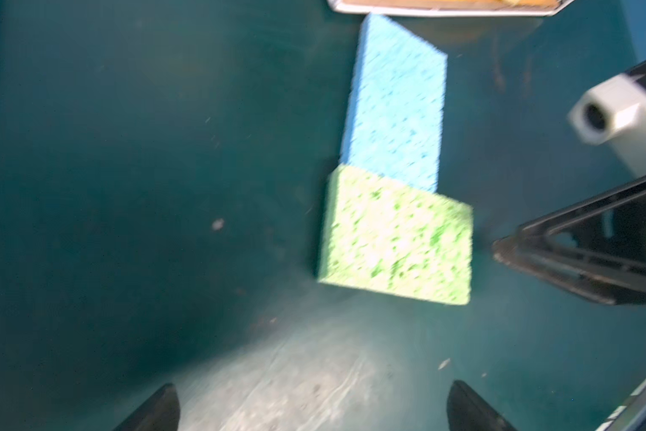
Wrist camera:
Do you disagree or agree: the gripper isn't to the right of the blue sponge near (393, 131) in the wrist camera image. Agree
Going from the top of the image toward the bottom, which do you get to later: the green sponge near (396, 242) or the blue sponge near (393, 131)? The green sponge
